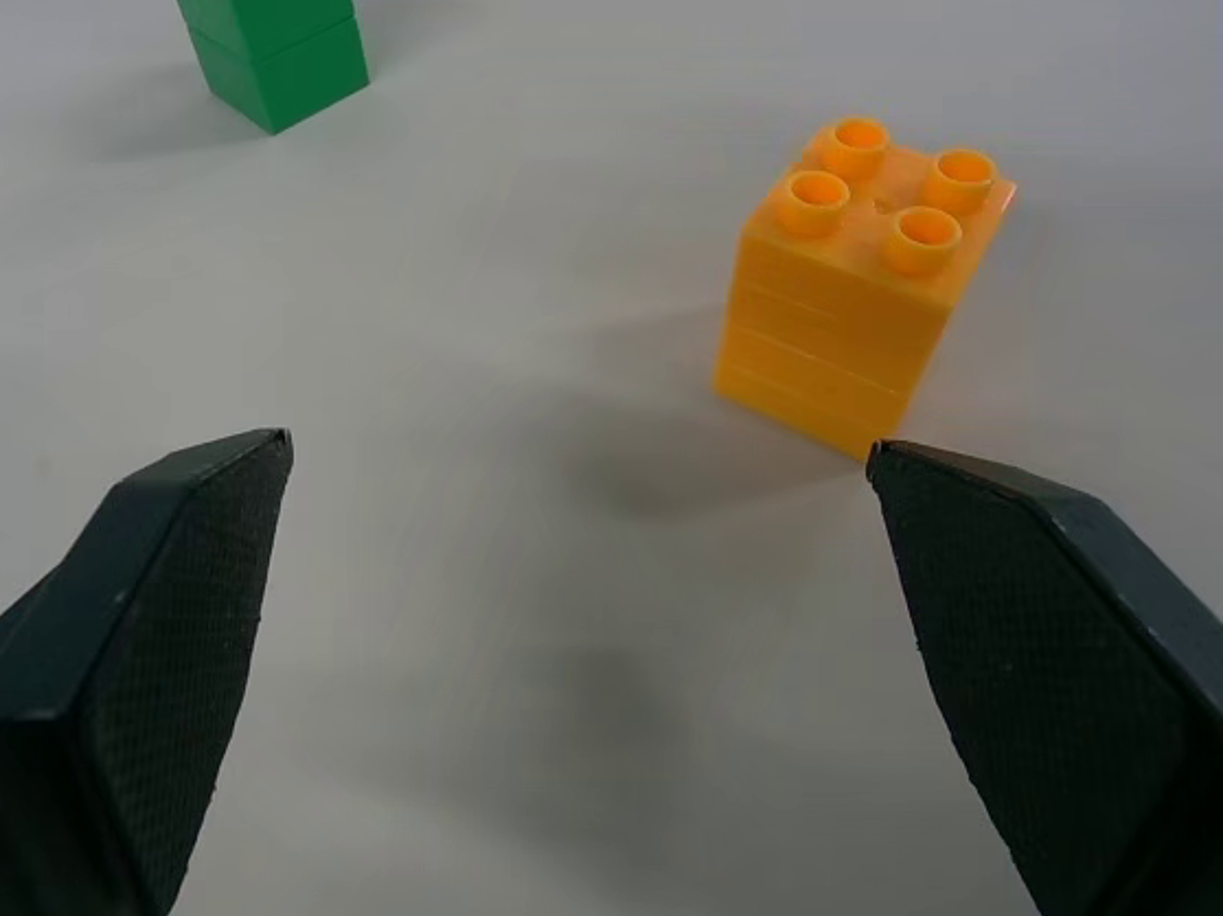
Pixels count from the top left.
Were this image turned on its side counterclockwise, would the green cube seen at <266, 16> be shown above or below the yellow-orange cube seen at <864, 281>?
below

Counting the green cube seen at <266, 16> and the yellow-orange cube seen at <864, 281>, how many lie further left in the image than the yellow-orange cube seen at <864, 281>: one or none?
one

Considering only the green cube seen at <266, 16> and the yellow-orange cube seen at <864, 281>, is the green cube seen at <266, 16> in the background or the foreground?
the background

